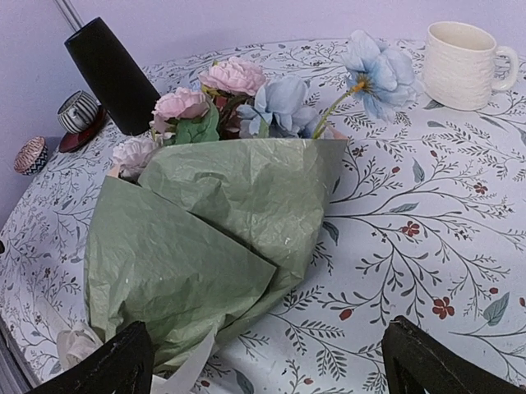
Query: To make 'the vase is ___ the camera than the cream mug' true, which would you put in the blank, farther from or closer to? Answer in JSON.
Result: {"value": "farther from"}
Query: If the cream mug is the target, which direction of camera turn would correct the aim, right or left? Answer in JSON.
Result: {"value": "right"}
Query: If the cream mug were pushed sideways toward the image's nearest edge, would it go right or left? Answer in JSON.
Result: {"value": "right"}
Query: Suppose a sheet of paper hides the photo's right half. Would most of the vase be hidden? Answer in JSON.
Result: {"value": "no"}
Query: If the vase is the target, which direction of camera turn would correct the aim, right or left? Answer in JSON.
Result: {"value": "left"}
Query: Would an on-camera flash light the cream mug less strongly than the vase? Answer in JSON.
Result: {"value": "no"}
